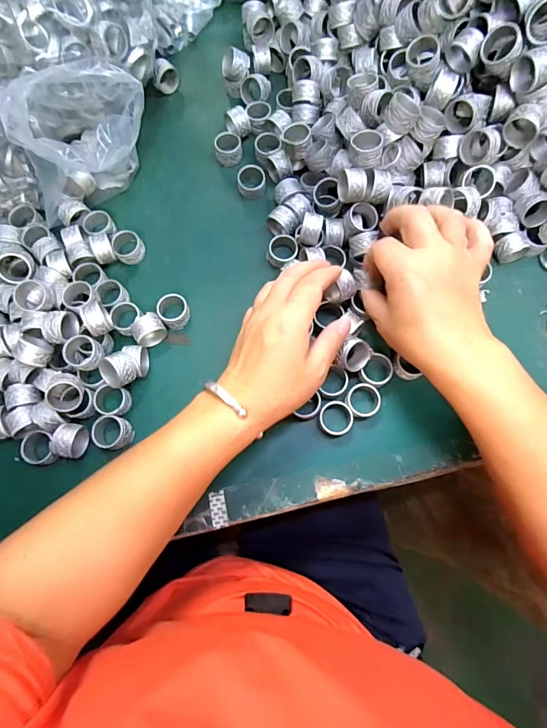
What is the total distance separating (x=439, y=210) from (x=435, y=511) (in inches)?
20.73

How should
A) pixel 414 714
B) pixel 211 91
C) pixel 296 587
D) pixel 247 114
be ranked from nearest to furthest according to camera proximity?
pixel 414 714, pixel 296 587, pixel 247 114, pixel 211 91

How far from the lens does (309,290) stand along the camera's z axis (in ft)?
0.93

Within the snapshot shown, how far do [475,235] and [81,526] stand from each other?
1.072 ft

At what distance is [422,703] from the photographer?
208 millimetres

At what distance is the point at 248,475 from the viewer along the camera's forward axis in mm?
325

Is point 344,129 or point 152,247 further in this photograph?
point 152,247

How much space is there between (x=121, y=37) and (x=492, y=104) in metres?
0.33

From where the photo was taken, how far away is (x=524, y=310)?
0.36 meters

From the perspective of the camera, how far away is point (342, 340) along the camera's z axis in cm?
30.6

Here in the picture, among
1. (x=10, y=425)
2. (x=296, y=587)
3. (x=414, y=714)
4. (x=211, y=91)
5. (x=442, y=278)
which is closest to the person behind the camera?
(x=414, y=714)

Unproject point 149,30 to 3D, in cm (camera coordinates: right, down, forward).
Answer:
(-11.3, -30.3, 35.5)

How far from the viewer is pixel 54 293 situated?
33.9 centimetres

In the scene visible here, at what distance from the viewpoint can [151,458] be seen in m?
0.26

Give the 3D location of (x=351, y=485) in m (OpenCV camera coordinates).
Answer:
(0.064, 0.100, 0.322)

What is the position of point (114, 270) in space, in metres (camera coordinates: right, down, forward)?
(-0.153, -0.090, 0.378)

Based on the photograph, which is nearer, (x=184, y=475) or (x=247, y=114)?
(x=184, y=475)

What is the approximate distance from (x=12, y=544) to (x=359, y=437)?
0.824 ft

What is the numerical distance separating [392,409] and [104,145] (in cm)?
33.3

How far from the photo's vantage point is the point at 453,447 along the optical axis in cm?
32.6

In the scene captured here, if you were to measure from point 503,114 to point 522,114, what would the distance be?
0.069 feet

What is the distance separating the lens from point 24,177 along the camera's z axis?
377 mm

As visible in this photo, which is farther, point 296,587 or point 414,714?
point 296,587
